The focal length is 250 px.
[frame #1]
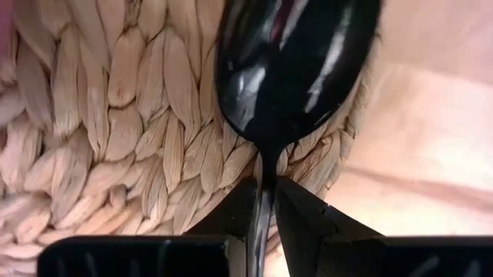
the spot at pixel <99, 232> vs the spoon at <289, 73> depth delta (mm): 29
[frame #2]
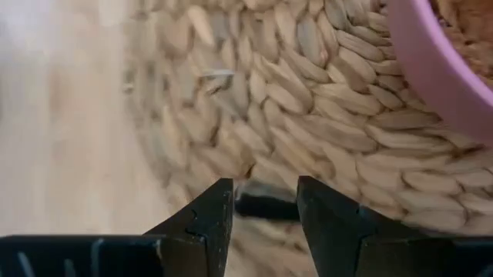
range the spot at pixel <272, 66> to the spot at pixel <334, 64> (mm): 36
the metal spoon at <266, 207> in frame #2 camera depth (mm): 147
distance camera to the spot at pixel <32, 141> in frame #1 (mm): 100
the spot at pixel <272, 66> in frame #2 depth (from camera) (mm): 152
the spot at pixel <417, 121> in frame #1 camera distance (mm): 103
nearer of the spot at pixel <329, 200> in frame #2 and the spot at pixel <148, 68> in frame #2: spot at pixel <329, 200> in frame #2
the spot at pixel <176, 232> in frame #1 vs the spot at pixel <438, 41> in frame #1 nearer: spot at pixel <438, 41> in frame #1
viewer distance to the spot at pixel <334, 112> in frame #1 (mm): 97
